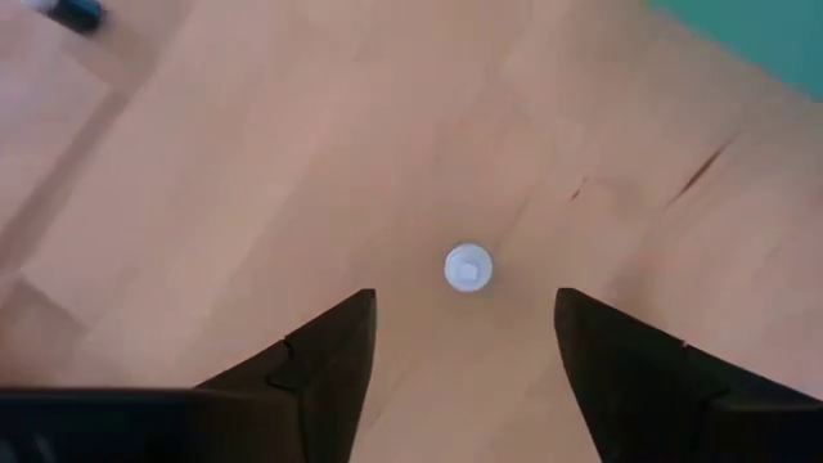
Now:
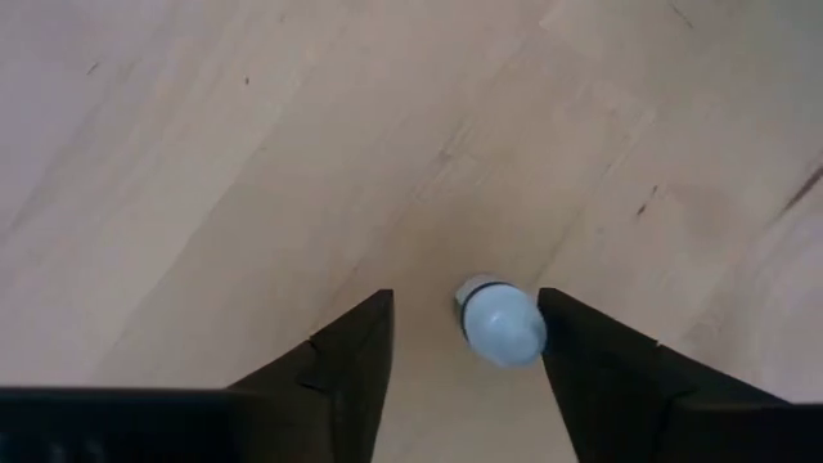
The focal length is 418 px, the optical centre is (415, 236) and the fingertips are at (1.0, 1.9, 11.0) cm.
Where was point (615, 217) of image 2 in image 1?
[555, 201]
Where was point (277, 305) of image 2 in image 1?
[320, 272]
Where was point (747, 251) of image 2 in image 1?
[654, 223]
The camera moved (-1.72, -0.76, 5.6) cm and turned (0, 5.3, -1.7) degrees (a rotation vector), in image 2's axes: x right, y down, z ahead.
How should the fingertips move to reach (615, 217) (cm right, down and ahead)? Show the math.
Match in image 1: (555, 201)
Lens distortion: small
With the camera's turn undone = (555, 201) rotated by (0, -5.3, 1.7) degrees = (514, 205)
Disparity in x = 514 - 615 = -101 px
Pixels from centre = 514 - 415 = 99 px
Depth = (focal length × move right - pixels from centre × move ahead) / disparity = (418 × (-1.72) - 99 × 5.6) / (-101) = (-718.96 - 554.4) / (-101) = -1273.36 / (-101) = 12.6 cm
Right of the camera = (x - centre x) × depth / focal length = (615 - 415) × 12.6 / 418 = 6.0 cm
Down from the camera = (y - centre y) × depth / focal length = (217 - 236) × 12.6 / 418 = -0.6 cm
Offset = (right, down, depth) - fingertips = (6.0, -0.6, 12.6) - (1.0, 1.9, 11.0) = (5.0, -2.5, 1.6) cm
Would the fingertips close on that exact spot? no
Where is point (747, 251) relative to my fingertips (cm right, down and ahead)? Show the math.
Match in image 1: (654, 223)
Lens distortion: small
With the camera's turn undone = (654, 223) rotated by (0, -5.3, 1.7) degrees = (605, 230)
Disparity in x = 605 - 747 = -142 px
Pixels from centre = 605 - 415 = 190 px
Depth = (focal length × move right - pixels from centre × move ahead) / disparity = (418 × (-1.72) - 190 × 5.6) / (-142) = (-718.96 - 1064) / (-142) = -1782.96 / (-142) = 12.6 cm
Right of the camera ≈ 10.2 cm
Down from the camera ≈ 0.5 cm
Offset = (right, down, depth) - fingertips = (10.2, 0.5, 12.6) - (1.0, 1.9, 11.0) = (9.2, -1.4, 1.6) cm
Would the fingertips close on that exact spot? no
